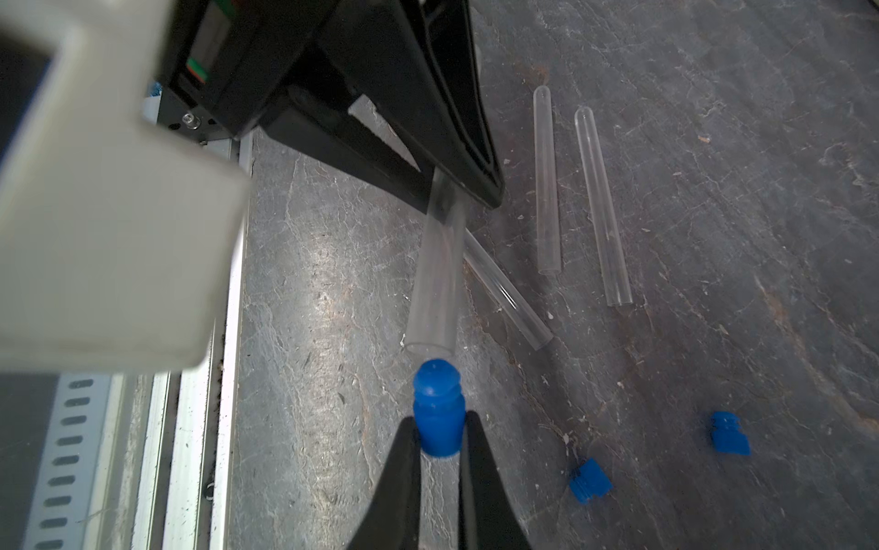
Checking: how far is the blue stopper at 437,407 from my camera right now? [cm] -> 8.4 centimetres
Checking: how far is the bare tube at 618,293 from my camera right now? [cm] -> 20.4 centimetres
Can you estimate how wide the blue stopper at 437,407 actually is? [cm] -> 1.5 centimetres
